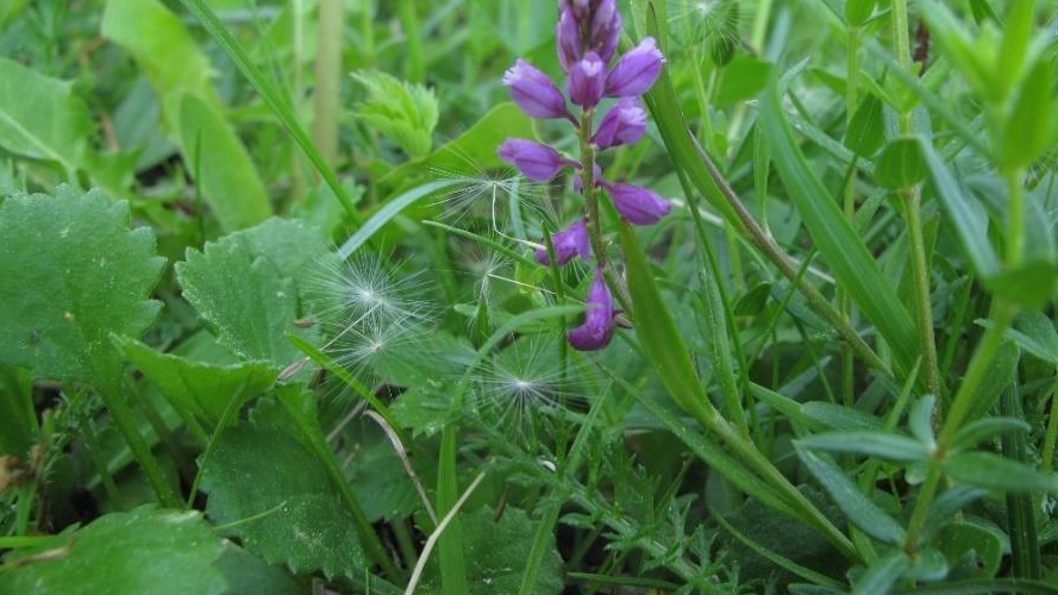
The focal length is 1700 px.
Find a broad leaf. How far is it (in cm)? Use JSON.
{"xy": [281, 496], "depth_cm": 17.9}
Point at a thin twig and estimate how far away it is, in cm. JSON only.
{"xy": [404, 461], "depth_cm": 17.4}
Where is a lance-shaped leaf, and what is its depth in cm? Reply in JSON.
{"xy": [837, 236], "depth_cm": 16.1}
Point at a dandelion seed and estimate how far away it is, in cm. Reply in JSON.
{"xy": [521, 379], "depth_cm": 17.4}
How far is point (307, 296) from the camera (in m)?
0.194
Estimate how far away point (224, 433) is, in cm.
18.2
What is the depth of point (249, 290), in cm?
18.9
